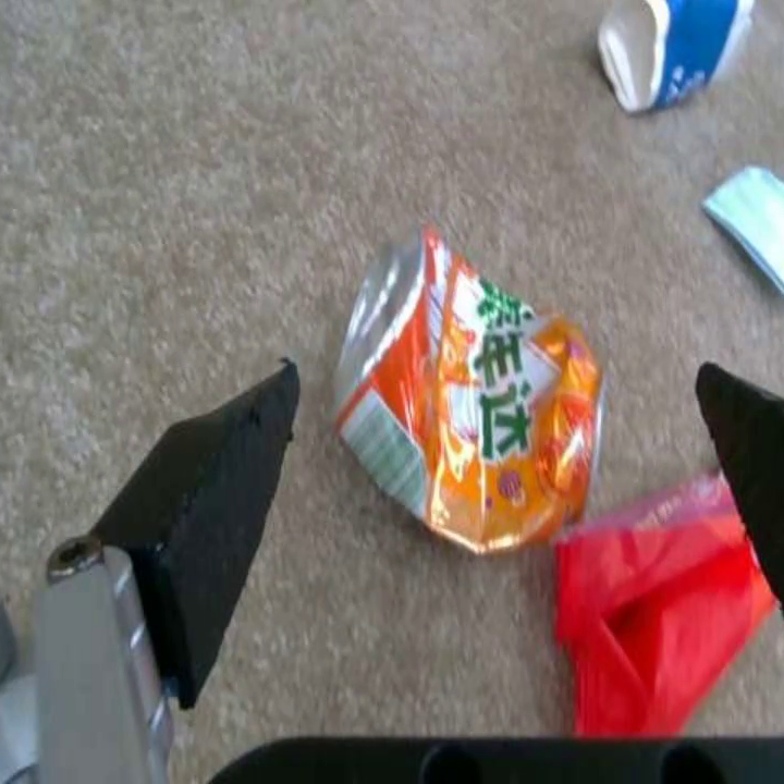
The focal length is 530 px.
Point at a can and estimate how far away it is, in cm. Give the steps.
Location: (469, 425)
Edges: (401, 503), (529, 307)
Size in the image = √((529 − 401)² + (503 − 307)²) = 234 px
True size ≈ 9.2 cm
Depth = focal length × true size ÷ size in the image = 530 × 9.2 ÷ 234 = 20.8 cm
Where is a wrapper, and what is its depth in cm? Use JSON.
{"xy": [652, 609], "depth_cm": 19.7}
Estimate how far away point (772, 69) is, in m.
0.574
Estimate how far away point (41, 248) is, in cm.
19.7
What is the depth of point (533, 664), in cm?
20.4
